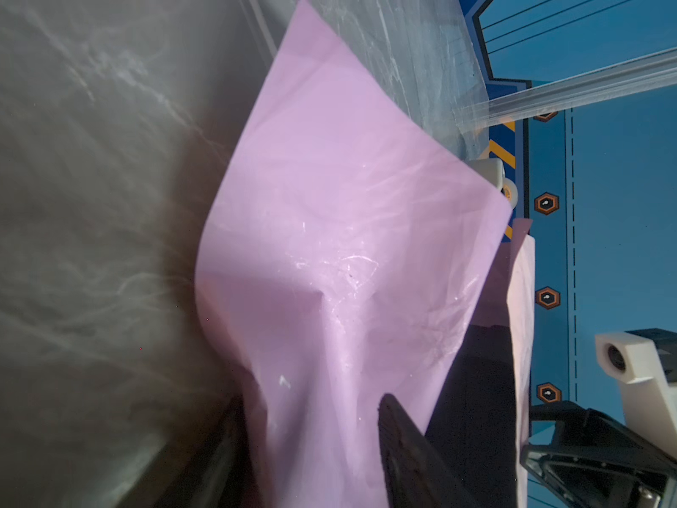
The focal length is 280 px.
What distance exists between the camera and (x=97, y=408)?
6.5 centimetres

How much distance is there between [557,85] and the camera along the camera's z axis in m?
0.64

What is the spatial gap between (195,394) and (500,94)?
81.6 cm

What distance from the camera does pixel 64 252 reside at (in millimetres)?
60

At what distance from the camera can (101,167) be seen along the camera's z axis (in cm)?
6.5

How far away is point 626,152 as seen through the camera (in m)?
0.61

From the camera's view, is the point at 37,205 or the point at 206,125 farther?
the point at 206,125

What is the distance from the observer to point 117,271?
0.07m

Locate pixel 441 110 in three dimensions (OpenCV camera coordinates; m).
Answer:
(0.116, -0.152, 0.332)

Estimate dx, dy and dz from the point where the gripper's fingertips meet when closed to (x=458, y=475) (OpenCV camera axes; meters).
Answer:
(0.069, 0.056, 0.058)

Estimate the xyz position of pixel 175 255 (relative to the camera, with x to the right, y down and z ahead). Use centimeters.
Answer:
(-4.9, 0.0, 8.1)

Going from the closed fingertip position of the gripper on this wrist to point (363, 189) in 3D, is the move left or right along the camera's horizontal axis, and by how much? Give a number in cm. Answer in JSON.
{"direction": "right", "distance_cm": 1.8}

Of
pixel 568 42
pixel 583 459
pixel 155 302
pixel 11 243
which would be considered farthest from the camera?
pixel 568 42

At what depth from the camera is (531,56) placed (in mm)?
560

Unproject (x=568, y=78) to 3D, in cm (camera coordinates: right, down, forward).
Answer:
(47.6, -34.2, 63.1)

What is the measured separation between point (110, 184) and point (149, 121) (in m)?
0.02

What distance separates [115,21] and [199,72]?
0.02 m

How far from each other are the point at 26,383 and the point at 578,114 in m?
0.88

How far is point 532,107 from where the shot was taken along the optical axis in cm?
67.7

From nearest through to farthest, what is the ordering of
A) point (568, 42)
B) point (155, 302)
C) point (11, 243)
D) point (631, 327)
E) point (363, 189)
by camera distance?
point (11, 243)
point (155, 302)
point (363, 189)
point (568, 42)
point (631, 327)

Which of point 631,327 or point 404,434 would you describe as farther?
point 631,327

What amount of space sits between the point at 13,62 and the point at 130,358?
0.219 ft

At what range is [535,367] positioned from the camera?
68.6 cm

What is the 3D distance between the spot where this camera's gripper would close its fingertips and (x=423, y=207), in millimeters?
93

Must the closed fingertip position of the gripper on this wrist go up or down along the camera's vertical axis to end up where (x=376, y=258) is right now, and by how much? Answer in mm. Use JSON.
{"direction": "up", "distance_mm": 48}

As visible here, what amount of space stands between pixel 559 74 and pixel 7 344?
2.786 ft

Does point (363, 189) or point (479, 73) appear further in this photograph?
point (479, 73)
